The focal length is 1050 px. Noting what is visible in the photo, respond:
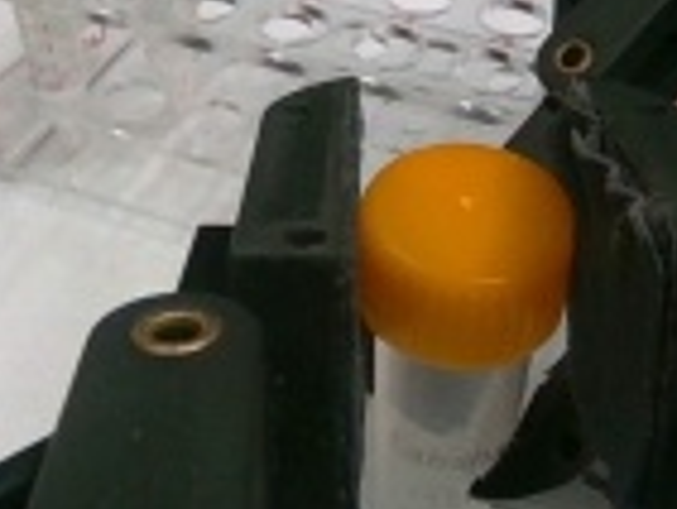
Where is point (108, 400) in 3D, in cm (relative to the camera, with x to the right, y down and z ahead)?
(-1.4, 0.9, 6.5)

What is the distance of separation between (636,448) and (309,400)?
0.025 metres

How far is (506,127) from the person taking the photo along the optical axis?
0.748 feet

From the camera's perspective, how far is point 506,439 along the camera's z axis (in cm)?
10.9

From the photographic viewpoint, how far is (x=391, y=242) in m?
0.089

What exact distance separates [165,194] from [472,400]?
0.217 m

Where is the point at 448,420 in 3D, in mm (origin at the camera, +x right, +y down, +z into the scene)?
(10, 15, 99)

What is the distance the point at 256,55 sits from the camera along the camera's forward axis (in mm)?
245

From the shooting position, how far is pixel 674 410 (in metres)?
0.078

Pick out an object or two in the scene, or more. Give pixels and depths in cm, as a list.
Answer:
- orange cap (463, 256): 8.8 cm

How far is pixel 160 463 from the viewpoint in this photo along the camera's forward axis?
0.061m

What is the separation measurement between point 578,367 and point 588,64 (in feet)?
0.168

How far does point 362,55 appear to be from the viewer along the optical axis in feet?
0.801

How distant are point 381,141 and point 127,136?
3.64 inches

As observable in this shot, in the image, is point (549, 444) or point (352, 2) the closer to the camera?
point (549, 444)

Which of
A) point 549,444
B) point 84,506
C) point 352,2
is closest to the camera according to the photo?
point 84,506

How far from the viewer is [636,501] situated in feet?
0.274
